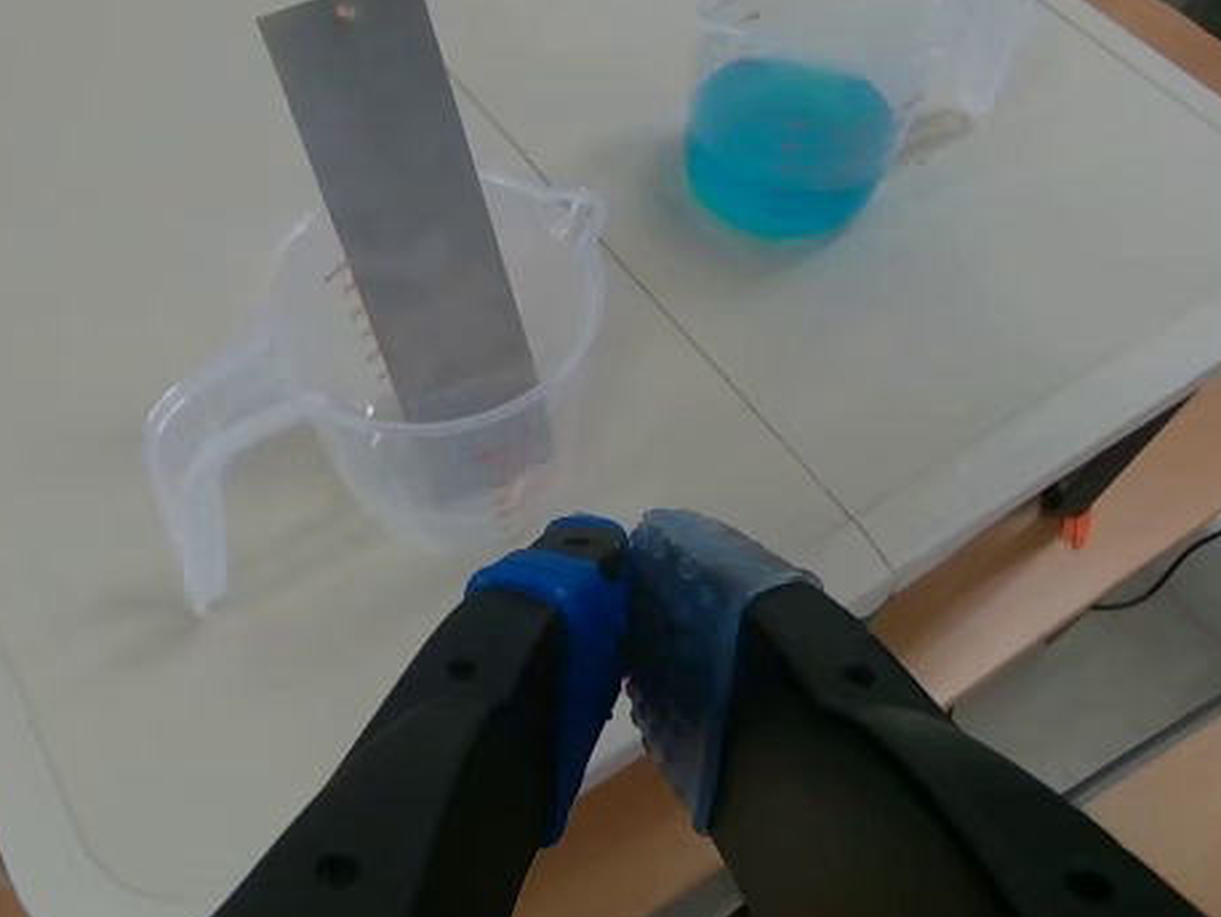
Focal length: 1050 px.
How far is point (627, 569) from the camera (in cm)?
12.7
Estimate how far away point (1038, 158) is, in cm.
42.2
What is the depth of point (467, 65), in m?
0.448
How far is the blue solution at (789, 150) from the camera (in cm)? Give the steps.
Physical span ≈ 7.2 cm
Endpoints: (688, 130), (884, 169)
Apparent span = √((884 - 688)² + (169 - 130)²) = 200 px
Distance from the camera = focal length × physical span / apparent span = 1050 × 7.2 / 200 = 37.8 cm
